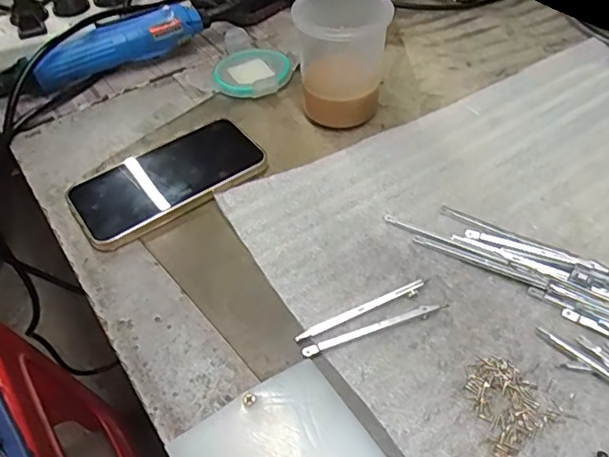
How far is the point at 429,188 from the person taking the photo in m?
0.41

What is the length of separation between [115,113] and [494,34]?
37.1 centimetres

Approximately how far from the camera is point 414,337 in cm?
33.3

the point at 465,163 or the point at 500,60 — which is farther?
the point at 500,60

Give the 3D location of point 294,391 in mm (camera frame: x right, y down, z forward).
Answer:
(-6, 94, 311)

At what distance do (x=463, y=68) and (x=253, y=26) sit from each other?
0.22 meters

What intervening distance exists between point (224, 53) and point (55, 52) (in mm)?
150

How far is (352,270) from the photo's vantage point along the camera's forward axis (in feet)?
1.20

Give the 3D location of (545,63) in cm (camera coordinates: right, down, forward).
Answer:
(22.3, -15.2, 50.0)

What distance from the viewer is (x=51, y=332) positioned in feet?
3.42

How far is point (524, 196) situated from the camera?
1.316 ft

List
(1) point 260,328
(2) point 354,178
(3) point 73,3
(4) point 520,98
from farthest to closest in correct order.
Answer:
(3) point 73,3 → (4) point 520,98 → (2) point 354,178 → (1) point 260,328

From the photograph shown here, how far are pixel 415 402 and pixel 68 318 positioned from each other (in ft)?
2.97

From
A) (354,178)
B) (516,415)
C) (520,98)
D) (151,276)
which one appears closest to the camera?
(516,415)

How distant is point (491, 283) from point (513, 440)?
102 millimetres

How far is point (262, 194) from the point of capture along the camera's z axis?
0.41 m

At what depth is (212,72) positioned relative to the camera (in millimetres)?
508

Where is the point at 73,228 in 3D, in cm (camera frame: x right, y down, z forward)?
(-17.1, 0.0, 40.1)

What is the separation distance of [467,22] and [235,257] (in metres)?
0.36

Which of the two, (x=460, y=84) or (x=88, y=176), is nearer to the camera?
(x=88, y=176)

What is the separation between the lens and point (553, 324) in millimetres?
332

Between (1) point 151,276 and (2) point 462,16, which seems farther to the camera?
(2) point 462,16

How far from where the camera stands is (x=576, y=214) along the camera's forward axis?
388mm
